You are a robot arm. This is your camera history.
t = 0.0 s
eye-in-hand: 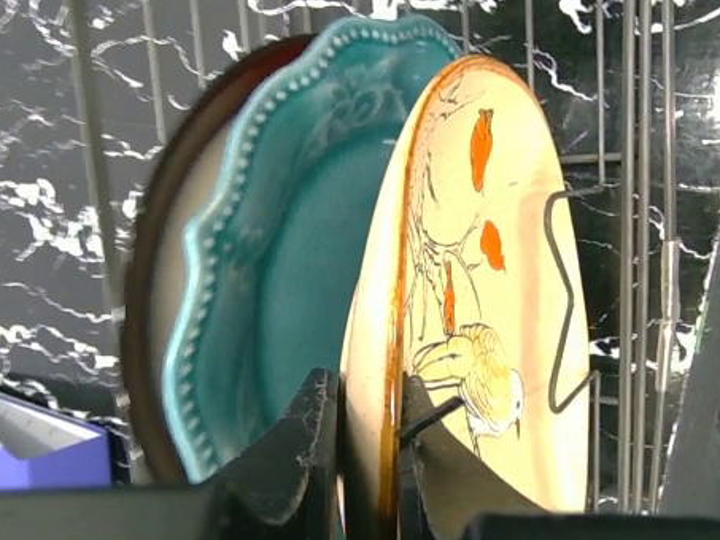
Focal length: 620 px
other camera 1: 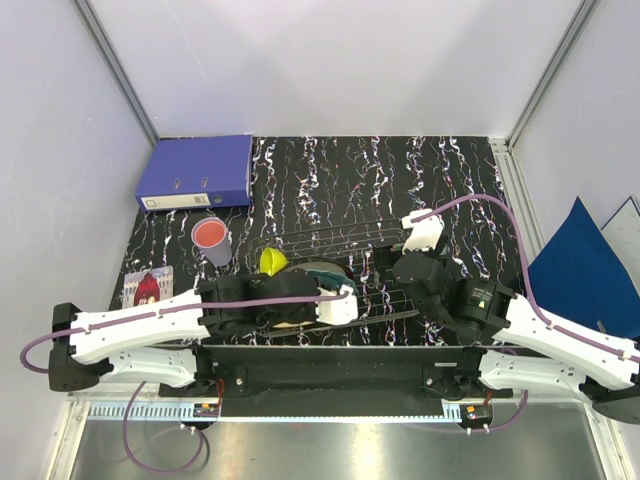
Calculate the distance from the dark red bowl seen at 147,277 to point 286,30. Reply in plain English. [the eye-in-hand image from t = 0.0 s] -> From the dark red bowl seen at 147,277 to point 286,30 it is 24.4 centimeters.
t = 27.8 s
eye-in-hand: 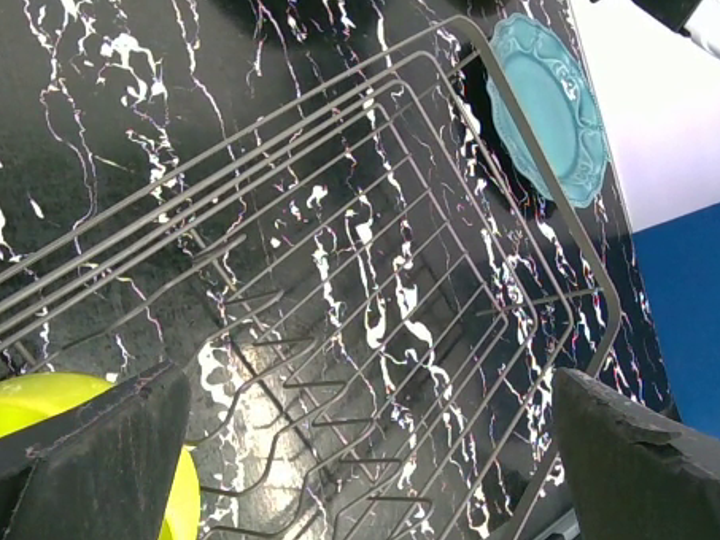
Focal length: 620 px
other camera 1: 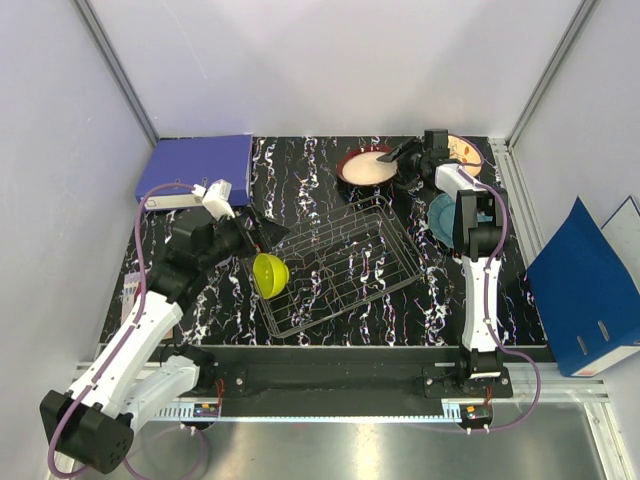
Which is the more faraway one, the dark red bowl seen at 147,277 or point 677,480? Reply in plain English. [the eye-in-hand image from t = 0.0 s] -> When the dark red bowl seen at 147,277 and point 677,480 are compared by camera distance, the farther is point 677,480.
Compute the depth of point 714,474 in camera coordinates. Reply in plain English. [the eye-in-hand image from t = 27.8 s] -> The distance between the lens and point 714,474 is 8.0 centimeters.
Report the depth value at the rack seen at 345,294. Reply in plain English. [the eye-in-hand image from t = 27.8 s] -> The distance from the camera to the rack seen at 345,294 is 44.2 centimeters.
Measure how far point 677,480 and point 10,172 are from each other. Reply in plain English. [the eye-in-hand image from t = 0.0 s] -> Point 10,172 lies at a distance from point 677,480 of about 55.9 centimeters.
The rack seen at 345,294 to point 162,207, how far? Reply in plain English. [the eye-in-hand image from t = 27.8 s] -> The real-world distance between the rack seen at 345,294 and point 162,207 is approximately 14.1 centimeters.
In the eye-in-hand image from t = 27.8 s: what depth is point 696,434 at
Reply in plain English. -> The camera sees point 696,434 at a depth of 9.8 centimeters.
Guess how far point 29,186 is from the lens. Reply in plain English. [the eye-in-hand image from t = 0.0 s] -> The camera is separated from point 29,186 by 53.8 centimeters.
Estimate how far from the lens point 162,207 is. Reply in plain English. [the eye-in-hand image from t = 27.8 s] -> The depth of point 162,207 is 36.1 centimeters.
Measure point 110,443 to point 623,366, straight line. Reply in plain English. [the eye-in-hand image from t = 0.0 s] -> In the real scene, point 110,443 and point 623,366 are separated by 42.7 centimeters, point to point.
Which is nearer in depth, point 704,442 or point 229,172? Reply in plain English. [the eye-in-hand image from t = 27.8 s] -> Of point 704,442 and point 229,172, nearest the camera position is point 704,442.
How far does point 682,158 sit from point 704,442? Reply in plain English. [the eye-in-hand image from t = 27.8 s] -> The Euclidean distance from point 704,442 to point 682,158 measures 77.6 centimeters.
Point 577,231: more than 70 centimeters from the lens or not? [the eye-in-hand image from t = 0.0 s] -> No
